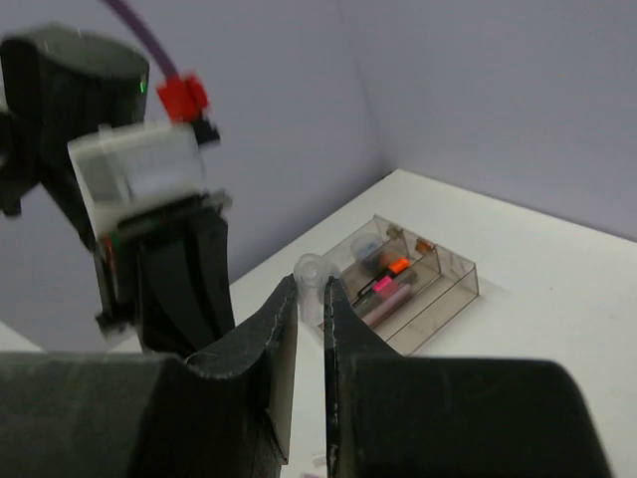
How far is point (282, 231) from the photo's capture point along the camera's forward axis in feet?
3.02

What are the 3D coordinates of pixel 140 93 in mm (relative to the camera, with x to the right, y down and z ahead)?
(-109, -84, 228)

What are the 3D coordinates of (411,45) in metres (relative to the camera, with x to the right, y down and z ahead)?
(0.157, -0.352, 0.715)

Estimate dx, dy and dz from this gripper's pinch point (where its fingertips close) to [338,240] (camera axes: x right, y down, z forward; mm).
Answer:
(32, -11, 685)

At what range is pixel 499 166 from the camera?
0.72m

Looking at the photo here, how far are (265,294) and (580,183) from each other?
1.907 ft

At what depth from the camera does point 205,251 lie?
0.722 feet

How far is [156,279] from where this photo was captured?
0.20 meters

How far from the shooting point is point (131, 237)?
196 millimetres

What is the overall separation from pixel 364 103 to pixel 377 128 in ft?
0.23

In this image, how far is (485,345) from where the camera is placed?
20.97 inches

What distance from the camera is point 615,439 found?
0.40 m

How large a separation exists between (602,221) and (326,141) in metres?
0.56

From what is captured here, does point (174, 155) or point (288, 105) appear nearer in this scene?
point (174, 155)

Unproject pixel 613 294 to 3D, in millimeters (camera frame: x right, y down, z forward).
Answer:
(390, 78, 525)

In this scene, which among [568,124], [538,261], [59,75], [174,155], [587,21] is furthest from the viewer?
[538,261]

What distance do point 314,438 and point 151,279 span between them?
40.1 centimetres

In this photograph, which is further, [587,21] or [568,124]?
[568,124]

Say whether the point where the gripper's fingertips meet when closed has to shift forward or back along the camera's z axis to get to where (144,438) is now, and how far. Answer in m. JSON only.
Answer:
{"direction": "back", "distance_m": 0.115}

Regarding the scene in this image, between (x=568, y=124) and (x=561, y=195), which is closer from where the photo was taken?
(x=568, y=124)

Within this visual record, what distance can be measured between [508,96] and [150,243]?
0.61 meters

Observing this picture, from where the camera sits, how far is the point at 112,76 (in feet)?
0.69

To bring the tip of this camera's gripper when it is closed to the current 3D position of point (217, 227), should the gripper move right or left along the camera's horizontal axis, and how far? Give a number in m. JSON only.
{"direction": "left", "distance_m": 0.056}

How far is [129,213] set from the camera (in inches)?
7.94

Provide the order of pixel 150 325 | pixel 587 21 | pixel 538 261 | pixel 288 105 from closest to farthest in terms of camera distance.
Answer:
1. pixel 150 325
2. pixel 587 21
3. pixel 538 261
4. pixel 288 105

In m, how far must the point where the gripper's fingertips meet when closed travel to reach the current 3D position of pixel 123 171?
0.09

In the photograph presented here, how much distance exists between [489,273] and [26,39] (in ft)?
2.03
